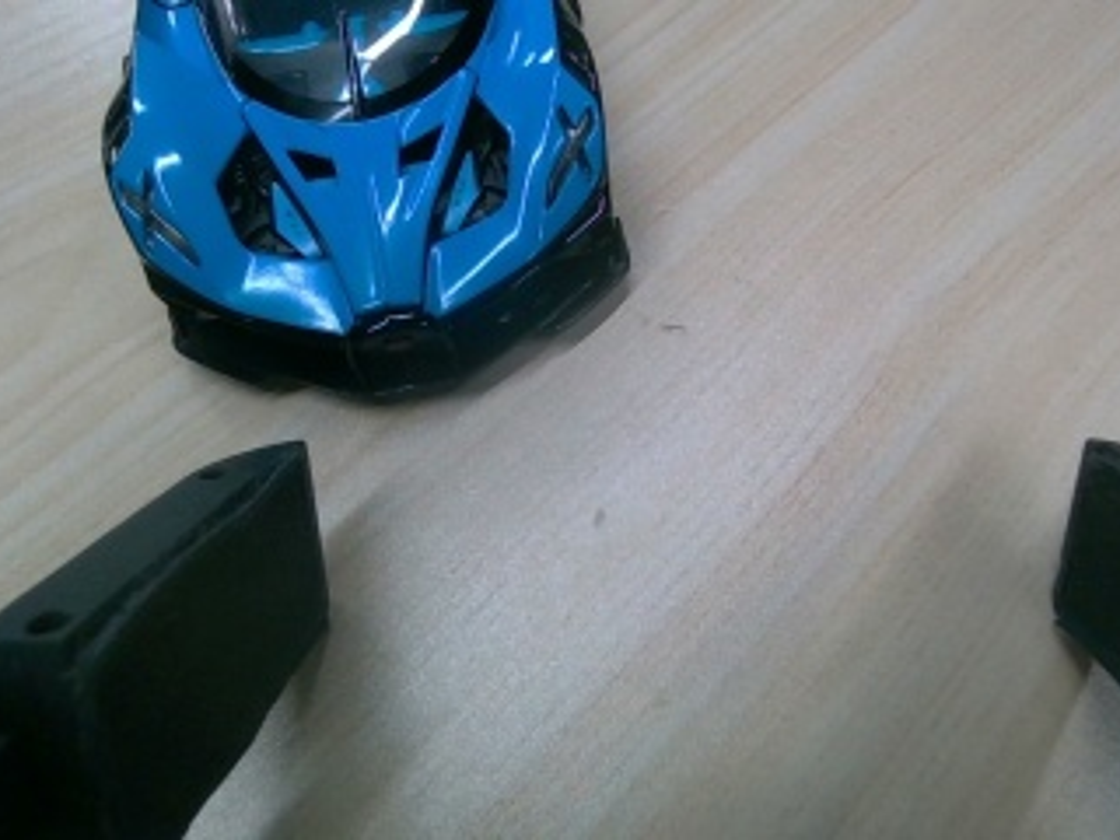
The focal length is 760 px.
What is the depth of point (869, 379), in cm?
11.4
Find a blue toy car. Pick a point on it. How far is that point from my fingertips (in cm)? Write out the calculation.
Where the fingertips would meet: at (677, 471), depth ≈ 11.4 cm
Blue toy car: at (358, 141), depth ≈ 10.5 cm
Ahead = object depth - fingertip depth = 10.5 - 11.4 = -0.9 cm
Right of the fingertips ≈ -4.5 cm
Down from the fingertips ≈ -4.6 cm
Straight-line distance = sqrt(ahead^2 + right^2 + down^2) = sqrt((-0.9)^2 + (-4.5)^2 + (-4.6)^2) = 6.5 cm
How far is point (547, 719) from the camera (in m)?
0.09
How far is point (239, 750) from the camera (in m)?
0.07
